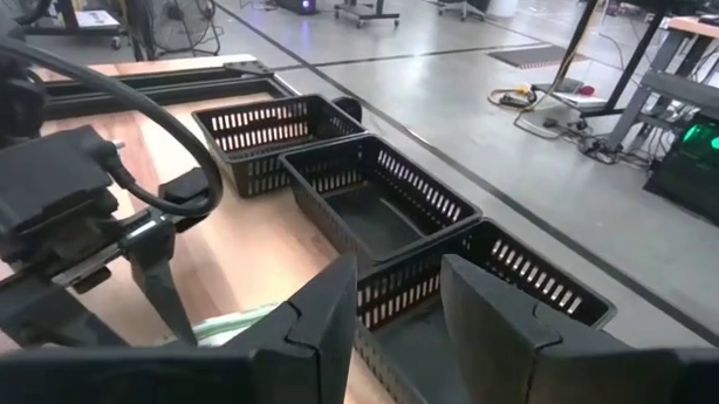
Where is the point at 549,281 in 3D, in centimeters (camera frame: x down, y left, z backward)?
(5.9, -14.0, -27.7)

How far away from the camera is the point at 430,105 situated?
2815 millimetres

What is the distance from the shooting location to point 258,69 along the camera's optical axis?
1.985 feet

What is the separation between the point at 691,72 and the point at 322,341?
9.684 ft

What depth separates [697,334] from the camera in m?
1.30

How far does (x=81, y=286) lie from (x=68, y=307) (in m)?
0.03

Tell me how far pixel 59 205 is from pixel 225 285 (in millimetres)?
135

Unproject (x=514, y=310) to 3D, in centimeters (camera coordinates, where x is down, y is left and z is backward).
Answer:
(2.0, -2.9, -7.1)

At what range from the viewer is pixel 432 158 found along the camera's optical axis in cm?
215.7

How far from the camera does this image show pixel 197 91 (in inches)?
21.14

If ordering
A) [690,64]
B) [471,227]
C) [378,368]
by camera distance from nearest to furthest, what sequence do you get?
[378,368], [471,227], [690,64]

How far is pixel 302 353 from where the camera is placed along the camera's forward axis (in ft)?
0.18

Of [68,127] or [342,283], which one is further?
[68,127]

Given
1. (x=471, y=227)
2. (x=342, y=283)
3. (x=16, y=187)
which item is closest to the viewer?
(x=342, y=283)

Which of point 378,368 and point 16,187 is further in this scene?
point 378,368

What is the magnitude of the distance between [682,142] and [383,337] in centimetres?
243.2

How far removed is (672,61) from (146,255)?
2.96 meters

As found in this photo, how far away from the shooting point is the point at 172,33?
3.39 meters

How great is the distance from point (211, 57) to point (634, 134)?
2.98 meters

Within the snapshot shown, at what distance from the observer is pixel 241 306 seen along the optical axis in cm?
28.0

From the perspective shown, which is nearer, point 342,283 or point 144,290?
point 342,283

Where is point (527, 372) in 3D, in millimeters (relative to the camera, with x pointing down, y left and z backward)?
(28, -27, -61)

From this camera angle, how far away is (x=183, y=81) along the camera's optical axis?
0.57 meters
